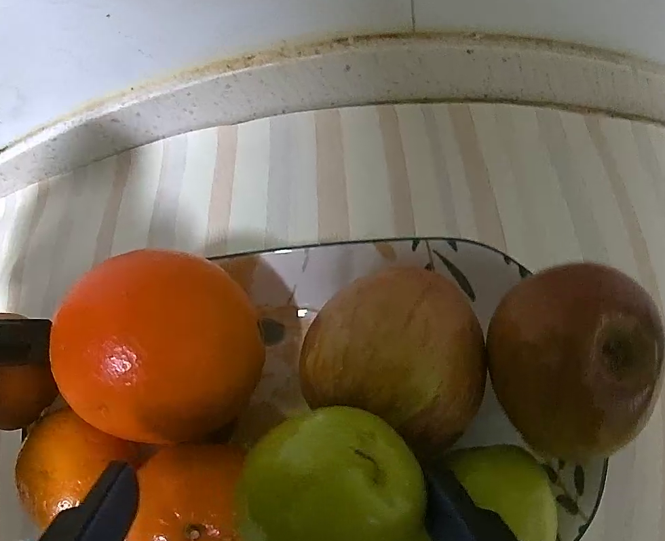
(1) Give me the range from the camera to the green apple at x=334, y=499. Measure in centimetres. Number only.
Solution: 8.8
(2) Give me the range from the camera to the speckled stone ledge at x=416, y=78. Measure in centimetres. Number only.
Solution: 23.3
(3) Give me the range from the camera to the plate at x=585, y=506. Measure in centimetres. Number only.
Solution: 12.3
(4) Give me the range from the camera to the surface at x=475, y=255. Measure in centimetres. Number only.
Solution: 17.3
(5) Give me the range from the camera to the surface at x=357, y=51. Measure in centimetres. Number only.
Solution: 21.7
